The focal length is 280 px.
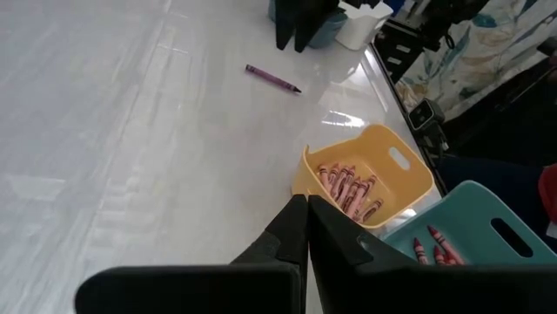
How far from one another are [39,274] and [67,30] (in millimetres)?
299

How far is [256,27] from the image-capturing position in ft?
1.845

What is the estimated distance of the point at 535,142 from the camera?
1.135m

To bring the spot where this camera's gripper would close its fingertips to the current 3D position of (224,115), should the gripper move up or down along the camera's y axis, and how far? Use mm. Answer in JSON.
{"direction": "up", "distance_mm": 73}

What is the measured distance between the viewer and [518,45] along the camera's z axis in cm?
106.8

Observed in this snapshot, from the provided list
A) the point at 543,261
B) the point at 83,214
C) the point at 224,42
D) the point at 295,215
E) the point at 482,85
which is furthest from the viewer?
the point at 482,85

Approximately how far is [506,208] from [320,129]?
0.244 m

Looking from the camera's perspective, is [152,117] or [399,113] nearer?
[152,117]

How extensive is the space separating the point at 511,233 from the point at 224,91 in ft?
1.268

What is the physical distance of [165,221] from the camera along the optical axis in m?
0.235

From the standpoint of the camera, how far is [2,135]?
223 mm

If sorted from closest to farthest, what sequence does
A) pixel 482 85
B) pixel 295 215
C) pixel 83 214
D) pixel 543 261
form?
pixel 295 215 < pixel 83 214 < pixel 543 261 < pixel 482 85

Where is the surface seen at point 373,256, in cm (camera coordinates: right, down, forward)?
(2.0, 2.1, 6.1)

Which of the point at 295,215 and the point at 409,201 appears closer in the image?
the point at 295,215

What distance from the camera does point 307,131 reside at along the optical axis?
41.2 centimetres

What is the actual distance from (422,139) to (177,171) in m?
0.396

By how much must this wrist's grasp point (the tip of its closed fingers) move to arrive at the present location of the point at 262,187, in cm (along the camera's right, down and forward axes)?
(-3.0, 1.3, 19.4)

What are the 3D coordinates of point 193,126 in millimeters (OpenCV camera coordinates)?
(-99, -36, 321)

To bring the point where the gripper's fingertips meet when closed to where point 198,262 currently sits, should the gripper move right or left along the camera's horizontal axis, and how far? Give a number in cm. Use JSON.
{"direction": "left", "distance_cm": 7.5}

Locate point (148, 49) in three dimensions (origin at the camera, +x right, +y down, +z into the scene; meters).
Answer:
(-0.180, -0.148, 0.380)

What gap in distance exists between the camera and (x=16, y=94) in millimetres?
253

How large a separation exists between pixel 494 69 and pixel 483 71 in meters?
0.067

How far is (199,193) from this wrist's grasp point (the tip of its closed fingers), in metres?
0.180

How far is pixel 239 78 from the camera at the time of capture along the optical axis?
0.427 meters

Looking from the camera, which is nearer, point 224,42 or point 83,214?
point 83,214

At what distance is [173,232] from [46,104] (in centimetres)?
17.4

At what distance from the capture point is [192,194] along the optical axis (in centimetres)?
26.3
